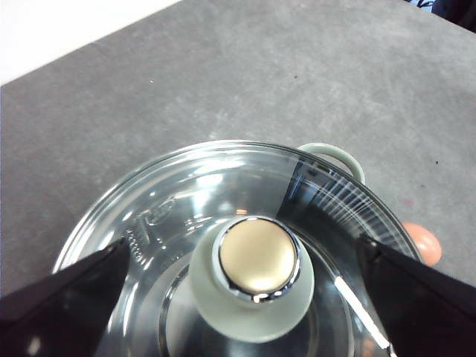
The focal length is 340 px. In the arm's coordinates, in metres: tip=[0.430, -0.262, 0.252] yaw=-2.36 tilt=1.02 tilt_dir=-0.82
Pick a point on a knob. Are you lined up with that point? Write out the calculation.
Knob: at (255, 266)
Where the gripper would land if lowered vertically: (239, 282)
Gap right in the picture ≈ 0.008 m
Gap up in the picture ≈ 0.008 m
Picture right, in the arm's axes = (cos(yaw), sin(yaw)) = (cos(-2.36), sin(-2.36)) = (-0.710, -0.704)
Picture up, in the arm's axes = (-sin(yaw), cos(yaw)) = (0.704, -0.710)
Move = gap right × picture right + gap up × picture up = 0.008 × (-0.710, -0.704) + 0.008 × (0.704, -0.710) = (0.000, -0.011) m
Goal = tip + move = (0.430, -0.262) + (0.000, -0.011) = (0.430, -0.273) m
Length of the move = √(0.000² + (-0.011)²) = 0.011 m
Lined up (within 0.02 m)? 0.011 < 0.02, so yes
